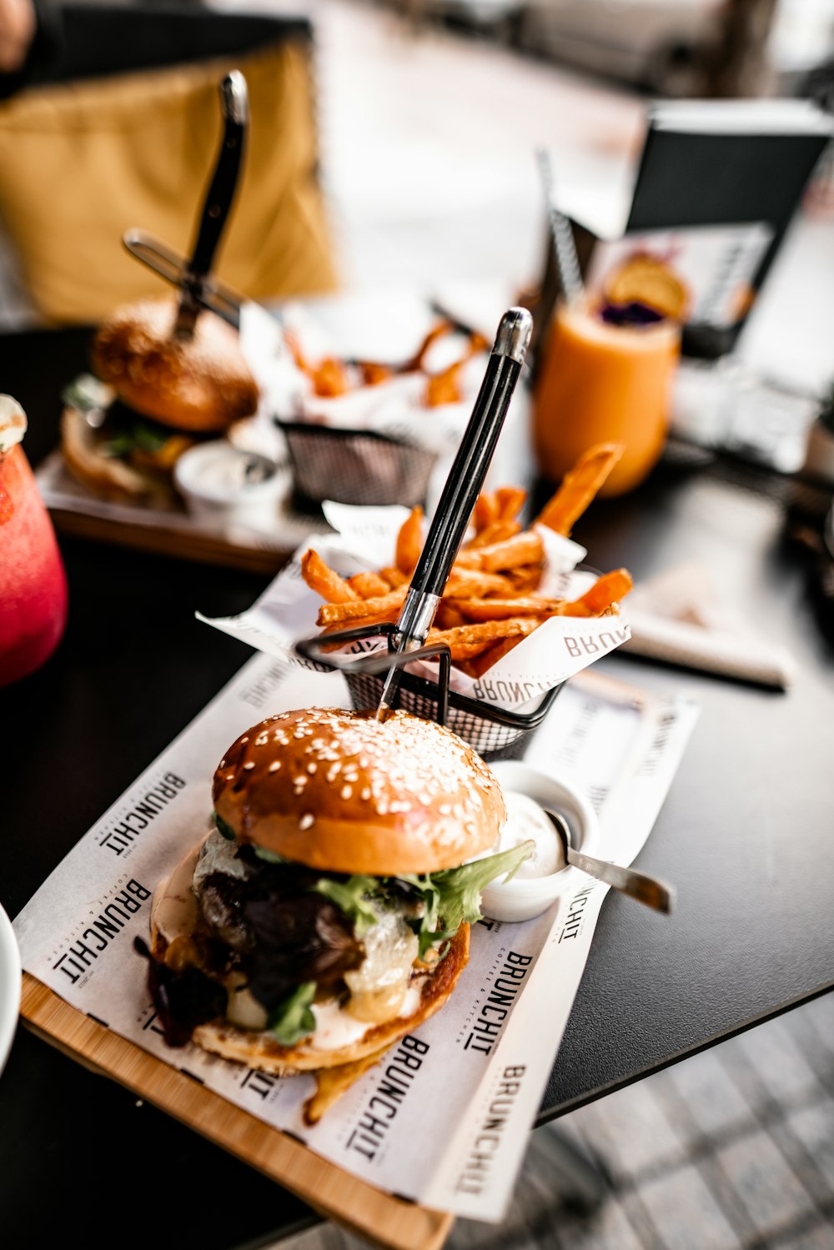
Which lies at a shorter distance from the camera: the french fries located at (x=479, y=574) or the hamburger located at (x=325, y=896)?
the hamburger
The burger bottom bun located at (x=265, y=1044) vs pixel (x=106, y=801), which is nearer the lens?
the burger bottom bun located at (x=265, y=1044)
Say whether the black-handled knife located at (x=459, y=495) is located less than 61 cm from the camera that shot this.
yes
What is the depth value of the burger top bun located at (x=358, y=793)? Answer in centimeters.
36.1 cm
